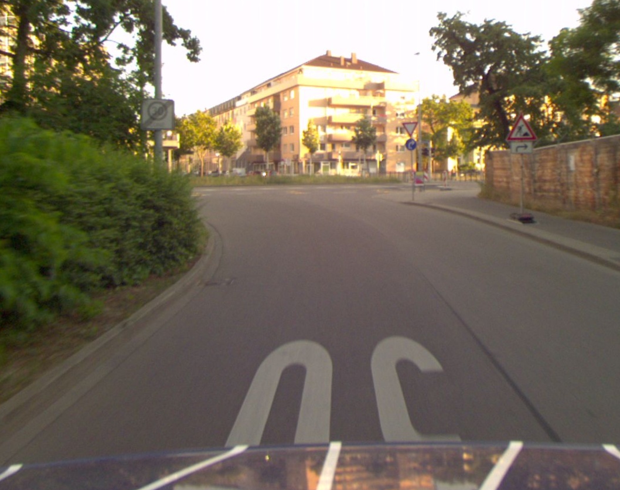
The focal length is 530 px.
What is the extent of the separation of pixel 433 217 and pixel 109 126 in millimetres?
11561

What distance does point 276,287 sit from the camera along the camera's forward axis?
26.4 ft

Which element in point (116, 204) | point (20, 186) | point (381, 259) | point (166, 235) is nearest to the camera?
point (20, 186)

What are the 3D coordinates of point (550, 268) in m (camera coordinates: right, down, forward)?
(4.17, 0.37, 9.11)

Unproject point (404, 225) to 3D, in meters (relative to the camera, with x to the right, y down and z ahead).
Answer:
(2.76, -0.61, 15.31)

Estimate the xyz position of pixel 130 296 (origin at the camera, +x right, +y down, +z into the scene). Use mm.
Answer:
(-2276, 626, 7142)

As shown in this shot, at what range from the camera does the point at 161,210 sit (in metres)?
7.80

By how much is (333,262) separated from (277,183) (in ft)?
105

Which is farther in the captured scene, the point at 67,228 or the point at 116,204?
the point at 116,204

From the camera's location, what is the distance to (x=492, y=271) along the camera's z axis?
28.9ft

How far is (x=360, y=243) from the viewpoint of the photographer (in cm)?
1185

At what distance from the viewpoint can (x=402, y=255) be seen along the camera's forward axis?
33.8 feet

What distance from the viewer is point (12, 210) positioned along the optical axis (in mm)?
4615

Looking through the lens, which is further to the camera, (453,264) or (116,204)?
(453,264)

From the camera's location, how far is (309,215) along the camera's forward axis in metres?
18.4

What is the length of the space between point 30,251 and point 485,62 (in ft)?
70.5

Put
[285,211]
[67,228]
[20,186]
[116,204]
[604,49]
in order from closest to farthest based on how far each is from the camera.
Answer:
[20,186], [67,228], [116,204], [604,49], [285,211]

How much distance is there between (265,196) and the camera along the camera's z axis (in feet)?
93.0

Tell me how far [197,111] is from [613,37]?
215ft

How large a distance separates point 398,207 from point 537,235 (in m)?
9.79

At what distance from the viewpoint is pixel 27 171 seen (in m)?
4.20

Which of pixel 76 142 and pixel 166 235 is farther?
pixel 76 142

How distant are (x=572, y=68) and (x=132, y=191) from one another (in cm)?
1212
